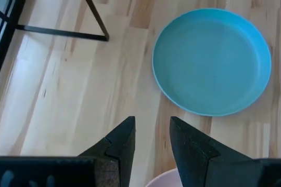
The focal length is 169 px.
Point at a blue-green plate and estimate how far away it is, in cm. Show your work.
Pixel: (211, 61)
Opposite edges: (152, 62), (271, 62)
Size in pixels = 271 − 152 = 119 px
True size ≈ 18.8 cm
Depth = focal length × true size ÷ size in pixels = 169 × 18.8 ÷ 119 = 26.7 cm
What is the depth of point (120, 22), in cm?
32.8
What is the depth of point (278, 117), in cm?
26.4
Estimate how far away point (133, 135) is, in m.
0.090
